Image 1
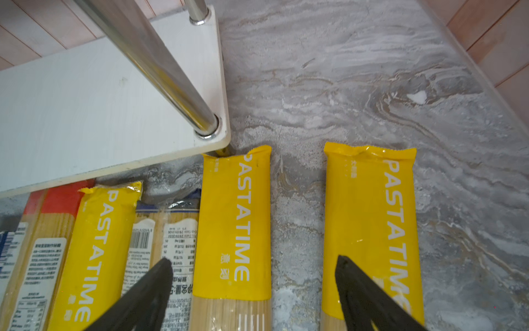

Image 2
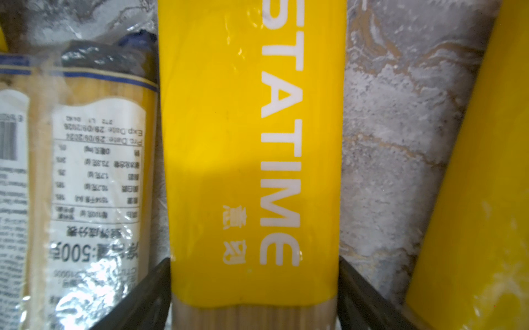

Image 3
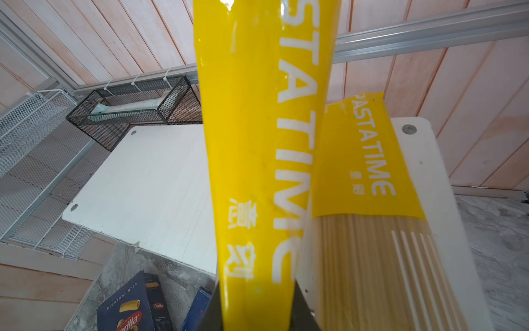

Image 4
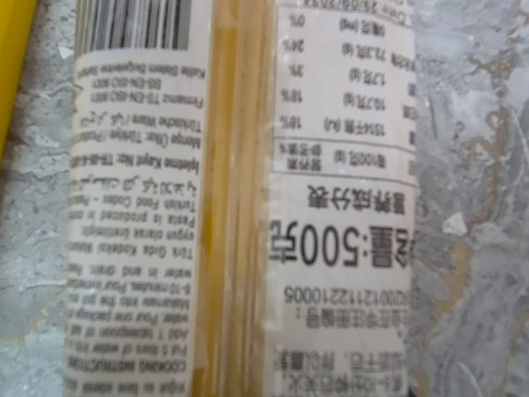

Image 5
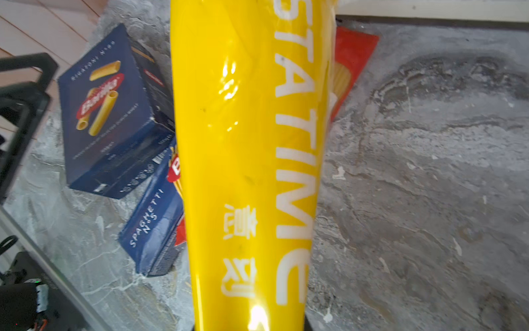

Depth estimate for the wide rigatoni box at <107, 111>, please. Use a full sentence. In this image, the depth of the wide rigatoni box at <107, 111> is roughly 264 millimeters.
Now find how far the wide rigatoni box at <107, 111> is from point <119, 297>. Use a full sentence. Point <119, 297> and the wide rigatoni box at <107, 111> are 223 millimeters apart.
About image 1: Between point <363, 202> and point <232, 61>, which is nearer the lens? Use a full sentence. Between point <232, 61> and point <363, 202>, the one closer to the camera is point <363, 202>.
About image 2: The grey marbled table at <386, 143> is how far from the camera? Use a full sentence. The grey marbled table at <386, 143> has a depth from the camera of 92 millimeters.
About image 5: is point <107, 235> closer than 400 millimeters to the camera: yep
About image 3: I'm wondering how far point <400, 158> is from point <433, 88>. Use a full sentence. The direct distance between point <433, 88> and point <400, 158> works out to 288 millimeters.
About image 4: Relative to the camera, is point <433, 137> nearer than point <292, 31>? nope
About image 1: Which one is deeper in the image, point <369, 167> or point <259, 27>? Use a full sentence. Between point <259, 27> and point <369, 167>, the more distant from the lens is point <259, 27>.
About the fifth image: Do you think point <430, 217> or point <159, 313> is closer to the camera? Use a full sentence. Between point <430, 217> and point <159, 313>, the lens is nearest to point <430, 217>.
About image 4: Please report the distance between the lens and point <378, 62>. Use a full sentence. Relative to the camera, point <378, 62> sits at a depth of 71 millimeters.
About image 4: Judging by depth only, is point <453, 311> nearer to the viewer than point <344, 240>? nope
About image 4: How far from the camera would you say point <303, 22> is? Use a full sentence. The camera is separated from point <303, 22> by 68 millimeters.
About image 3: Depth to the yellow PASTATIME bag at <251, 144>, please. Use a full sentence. The yellow PASTATIME bag at <251, 144> lies at roughly 55 millimeters from the camera.
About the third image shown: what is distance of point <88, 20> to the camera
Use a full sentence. Judging by eye, point <88, 20> is 416 millimeters from the camera.
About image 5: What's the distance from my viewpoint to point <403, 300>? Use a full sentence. The estimated depth of point <403, 300> from the camera is 191 millimeters.
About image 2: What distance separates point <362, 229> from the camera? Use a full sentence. The range from the camera to point <362, 229> is 95 millimeters.
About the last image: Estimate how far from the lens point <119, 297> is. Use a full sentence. The camera depth at point <119, 297> is 268 millimeters.
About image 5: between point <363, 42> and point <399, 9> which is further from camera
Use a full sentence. Of point <363, 42> and point <399, 9>, the one farther from the camera is point <363, 42>.
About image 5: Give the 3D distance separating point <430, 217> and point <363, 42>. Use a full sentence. The distance of point <430, 217> from point <363, 42> is about 170 millimeters.
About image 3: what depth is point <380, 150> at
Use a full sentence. Point <380, 150> has a depth from the camera of 169 millimeters.
